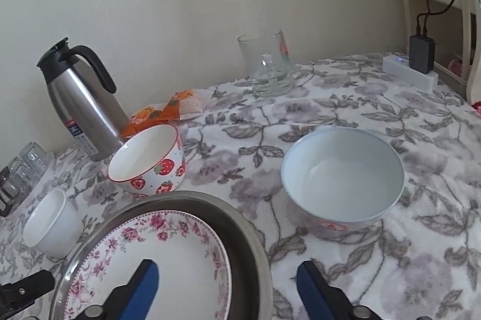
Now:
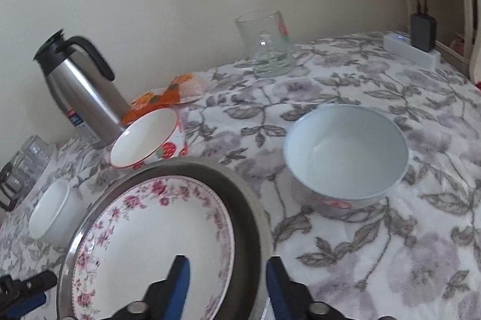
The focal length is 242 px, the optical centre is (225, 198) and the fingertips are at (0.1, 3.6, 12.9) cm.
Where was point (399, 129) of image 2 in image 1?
[395, 152]
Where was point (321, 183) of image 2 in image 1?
[317, 205]
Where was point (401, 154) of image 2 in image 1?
[397, 176]
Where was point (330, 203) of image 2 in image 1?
[325, 225]
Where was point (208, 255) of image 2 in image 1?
[206, 294]
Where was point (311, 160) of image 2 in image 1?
[308, 182]
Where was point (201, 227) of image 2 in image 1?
[199, 265]
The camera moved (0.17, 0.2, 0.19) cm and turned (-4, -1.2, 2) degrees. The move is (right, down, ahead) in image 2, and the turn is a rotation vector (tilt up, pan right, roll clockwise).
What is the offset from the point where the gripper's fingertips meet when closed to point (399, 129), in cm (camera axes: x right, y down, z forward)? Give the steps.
In image 1: (395, 152)
Lens distortion: too large to triangulate
Depth ≈ 16.8 cm
Right of the camera ≈ 15.5 cm
Down from the camera ≈ -6.1 cm
Offset = (right, down, depth) − fingertips = (15.5, -6.1, 16.8) − (0.1, 3.6, 12.9) = (15.4, -9.7, 3.9) cm
Would closing now pinch that exact spot? no
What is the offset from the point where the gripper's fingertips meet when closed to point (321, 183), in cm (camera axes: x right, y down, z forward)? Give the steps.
In image 1: (317, 205)
Lens distortion: small
With the camera's turn undone = (317, 205) rotated by (4, 1.2, -2) degrees = (323, 185)
Shift in x = 323 − 321 = 2 px, too small to triangulate
Depth ≈ 21.3 cm
Right of the camera ≈ 9.0 cm
Down from the camera ≈ -1.4 cm
Offset = (right, down, depth) − fingertips = (9.0, -1.4, 21.3) − (0.1, 3.6, 12.9) = (8.9, -5.0, 8.4) cm
Would closing now pinch that exact spot? no
